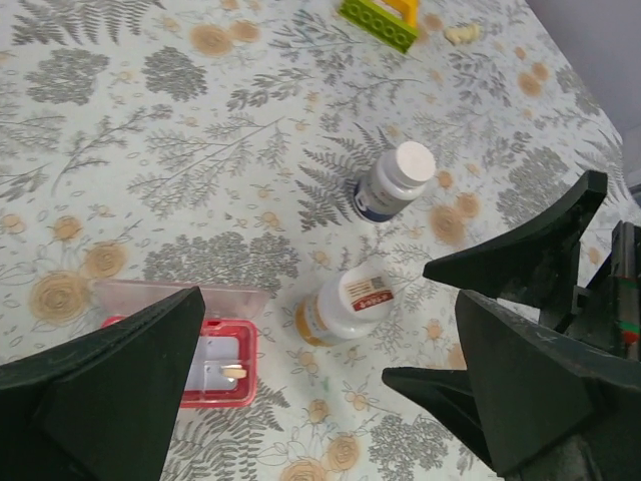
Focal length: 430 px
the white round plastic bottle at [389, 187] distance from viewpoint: 0.379 metres
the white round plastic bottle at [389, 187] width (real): 0.047 metres
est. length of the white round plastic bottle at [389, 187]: 0.093 metres
